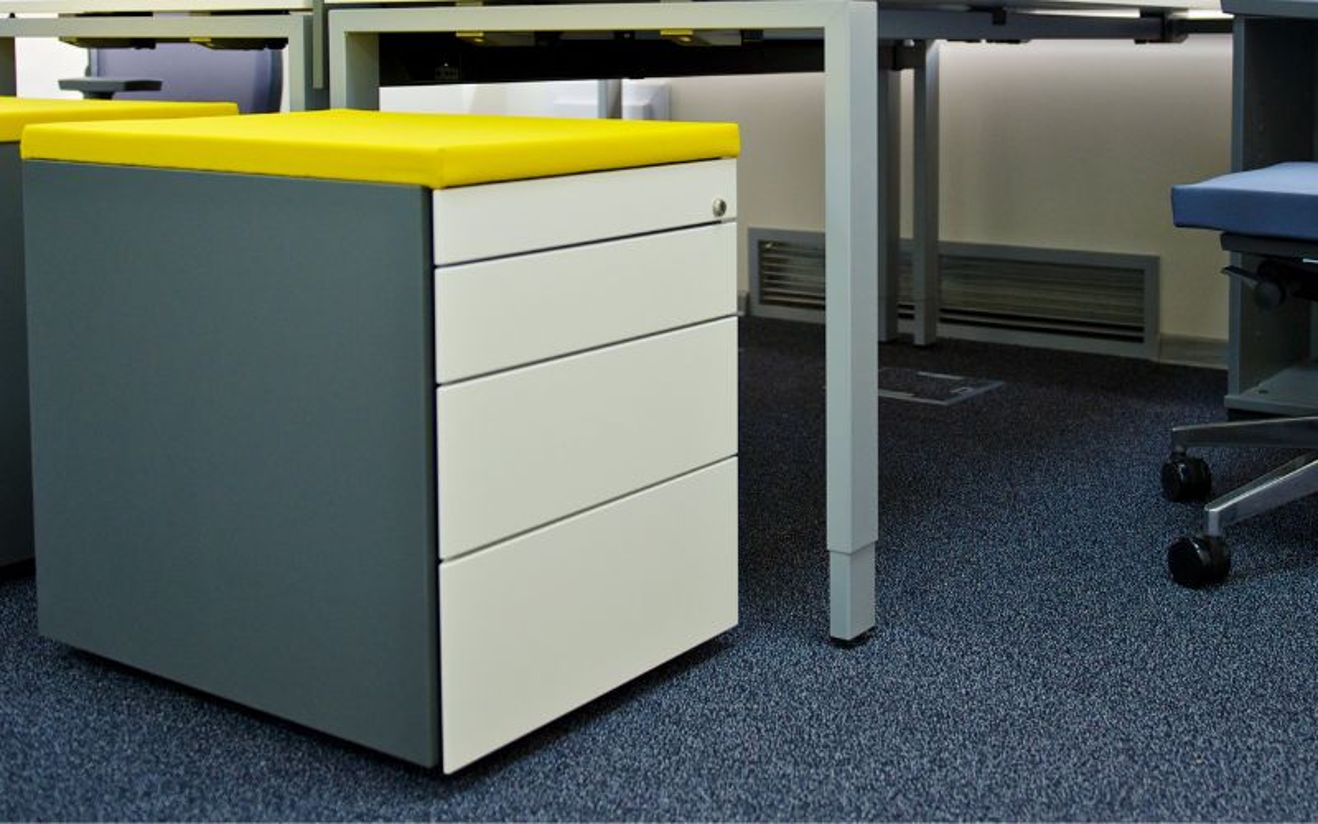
[request] The grey office pedestal at (381, 442) nearer to the lens than the surface at (1154, 65)?
[reply] yep
[request] Can you tell how far the surface at (859, 30) is from the camera? Tell me briefly.
[reply] Estimated at 2.44 m.
[request] Compute the depth of the grey filing cabinet side panel at (243, 439) in camera coordinates. Tell me briefly.
[reply] It's about 2.30 m away.
